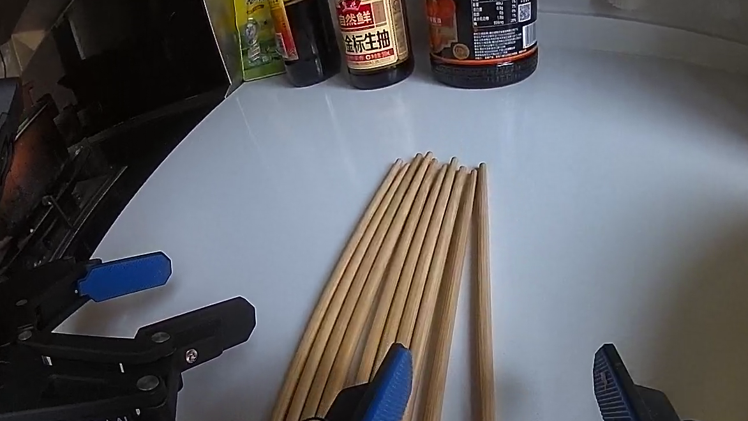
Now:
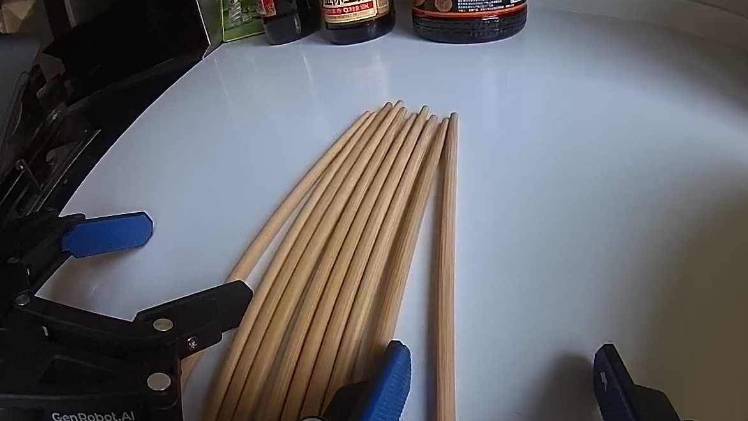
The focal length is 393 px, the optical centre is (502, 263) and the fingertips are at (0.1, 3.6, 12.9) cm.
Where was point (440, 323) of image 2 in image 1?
[482, 357]
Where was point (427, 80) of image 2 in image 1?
[451, 125]
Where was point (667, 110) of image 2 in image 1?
[671, 146]
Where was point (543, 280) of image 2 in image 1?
[565, 311]
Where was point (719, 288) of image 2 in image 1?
[717, 311]
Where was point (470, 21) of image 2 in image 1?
[486, 67]
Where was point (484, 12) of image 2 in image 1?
[499, 59]
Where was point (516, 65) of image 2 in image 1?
[532, 107]
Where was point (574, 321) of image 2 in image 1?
[592, 343]
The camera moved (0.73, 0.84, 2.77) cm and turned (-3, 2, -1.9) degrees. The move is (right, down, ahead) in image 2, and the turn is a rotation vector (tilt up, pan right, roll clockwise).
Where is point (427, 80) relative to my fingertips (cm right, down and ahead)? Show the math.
In image 1: (451, 125)
Lens distortion: too large to triangulate
Depth ~ 24.3 cm
Right of the camera ~ -5.1 cm
Down from the camera ~ -12.4 cm
From the fingertips = (right, down, depth) - fingertips = (-5.1, -12.4, 24.3) - (0.1, 3.6, 12.9) = (-5.2, -16.0, 11.4) cm
Between the fingers? no
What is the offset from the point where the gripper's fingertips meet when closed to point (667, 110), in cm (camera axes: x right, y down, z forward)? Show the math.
In image 1: (671, 146)
Lens distortion: too large to triangulate
Depth ~ 23.1 cm
Right of the camera ~ 11.0 cm
Down from the camera ~ -10.2 cm
From the fingertips = (right, down, depth) - fingertips = (11.0, -10.2, 23.1) - (0.1, 3.6, 12.9) = (10.9, -13.8, 10.2) cm
Between the fingers? no
